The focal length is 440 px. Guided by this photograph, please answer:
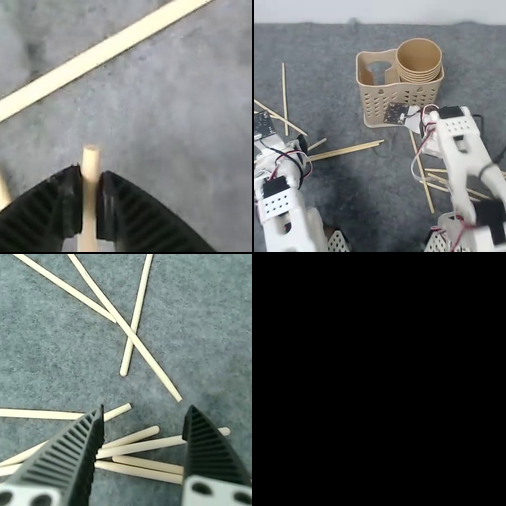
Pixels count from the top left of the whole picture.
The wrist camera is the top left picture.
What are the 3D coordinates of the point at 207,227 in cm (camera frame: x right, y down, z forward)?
(3.2, 4.1, 17.7)

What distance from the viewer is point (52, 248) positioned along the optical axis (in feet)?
0.336

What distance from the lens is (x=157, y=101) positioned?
149 millimetres

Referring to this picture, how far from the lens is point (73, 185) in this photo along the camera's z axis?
121 mm

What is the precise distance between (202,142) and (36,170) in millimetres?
60

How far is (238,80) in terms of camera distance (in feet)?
0.487

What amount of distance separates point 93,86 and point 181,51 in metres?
0.031

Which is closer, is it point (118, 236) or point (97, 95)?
point (118, 236)

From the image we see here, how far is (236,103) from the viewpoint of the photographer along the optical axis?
0.153 metres

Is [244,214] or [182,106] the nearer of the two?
[182,106]

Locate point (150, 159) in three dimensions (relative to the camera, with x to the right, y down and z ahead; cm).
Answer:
(0.9, 1.2, 16.0)

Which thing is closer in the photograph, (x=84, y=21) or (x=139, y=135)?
(x=84, y=21)

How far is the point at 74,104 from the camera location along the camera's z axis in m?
0.146

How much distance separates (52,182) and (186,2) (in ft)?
0.217

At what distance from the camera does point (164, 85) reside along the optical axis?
0.482 ft

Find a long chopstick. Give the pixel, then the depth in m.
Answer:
(46,84), 0.138 m

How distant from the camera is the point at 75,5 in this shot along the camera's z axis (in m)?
0.131

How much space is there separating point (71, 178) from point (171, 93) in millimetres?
47
